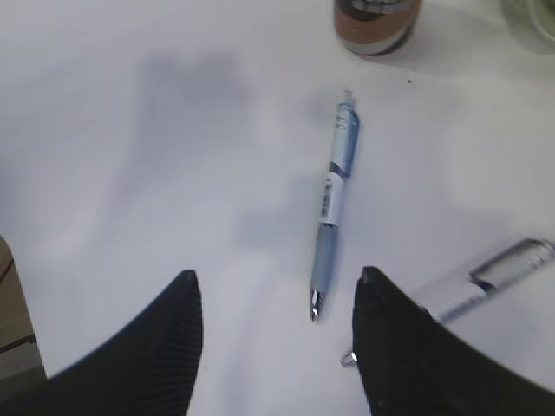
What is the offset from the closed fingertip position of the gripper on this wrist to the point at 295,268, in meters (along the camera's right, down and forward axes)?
(0.011, 0.022, 0.143)

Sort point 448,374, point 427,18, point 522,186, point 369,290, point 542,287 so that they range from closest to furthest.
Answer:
point 448,374 → point 369,290 → point 542,287 → point 522,186 → point 427,18

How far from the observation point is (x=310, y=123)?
0.975 feet

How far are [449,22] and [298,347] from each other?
25.2 centimetres

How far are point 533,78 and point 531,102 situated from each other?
0.76 inches

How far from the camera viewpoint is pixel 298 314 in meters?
0.254

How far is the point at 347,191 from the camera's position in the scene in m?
0.277

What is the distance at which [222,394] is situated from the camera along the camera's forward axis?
0.243 meters

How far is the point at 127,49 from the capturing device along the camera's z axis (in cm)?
33.5

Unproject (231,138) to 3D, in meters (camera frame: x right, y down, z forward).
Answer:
(-0.034, -0.038, 0.299)

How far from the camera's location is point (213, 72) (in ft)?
1.049

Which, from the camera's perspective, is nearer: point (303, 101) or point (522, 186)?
point (522, 186)

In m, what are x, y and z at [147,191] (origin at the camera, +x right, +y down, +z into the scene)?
(-0.090, 0.000, 0.292)

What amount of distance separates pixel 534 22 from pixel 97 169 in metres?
0.329

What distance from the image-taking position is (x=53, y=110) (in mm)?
323

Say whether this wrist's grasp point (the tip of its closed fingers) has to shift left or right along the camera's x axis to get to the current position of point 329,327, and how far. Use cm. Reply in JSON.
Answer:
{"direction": "right", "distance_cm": 3.1}

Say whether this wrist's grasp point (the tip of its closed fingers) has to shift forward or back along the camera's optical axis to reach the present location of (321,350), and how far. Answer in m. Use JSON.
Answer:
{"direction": "forward", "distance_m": 0.125}

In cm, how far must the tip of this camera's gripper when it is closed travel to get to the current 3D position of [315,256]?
14.0

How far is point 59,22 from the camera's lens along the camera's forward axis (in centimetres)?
35.2

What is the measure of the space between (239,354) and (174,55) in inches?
8.77

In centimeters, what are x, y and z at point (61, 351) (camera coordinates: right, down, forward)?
(-13.3, 9.8, 26.2)

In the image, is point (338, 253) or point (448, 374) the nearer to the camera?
point (448, 374)

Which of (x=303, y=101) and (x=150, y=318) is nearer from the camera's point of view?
(x=150, y=318)

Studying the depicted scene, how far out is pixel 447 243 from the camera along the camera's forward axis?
26.0 centimetres

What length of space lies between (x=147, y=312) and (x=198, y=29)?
0.948ft

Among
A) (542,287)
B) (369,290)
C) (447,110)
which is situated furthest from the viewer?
(447,110)
